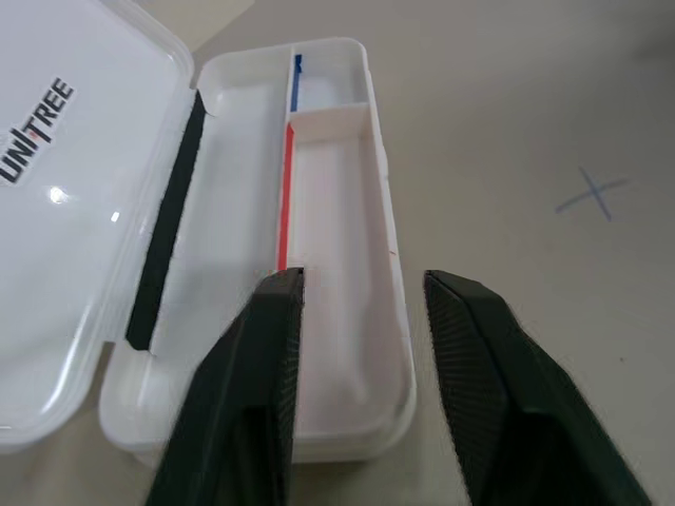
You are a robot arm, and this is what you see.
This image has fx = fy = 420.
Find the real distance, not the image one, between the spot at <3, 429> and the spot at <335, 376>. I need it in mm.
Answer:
I'd say 91 mm.
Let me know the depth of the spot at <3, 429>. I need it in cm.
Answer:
Depth: 10.6 cm.
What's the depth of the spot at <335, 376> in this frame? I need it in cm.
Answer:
Roughly 13.6 cm.
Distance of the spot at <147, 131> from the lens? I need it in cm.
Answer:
The depth is 17.3 cm.
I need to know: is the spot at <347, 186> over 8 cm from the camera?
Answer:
Yes
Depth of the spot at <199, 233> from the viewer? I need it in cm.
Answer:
Maybe 18.4 cm.
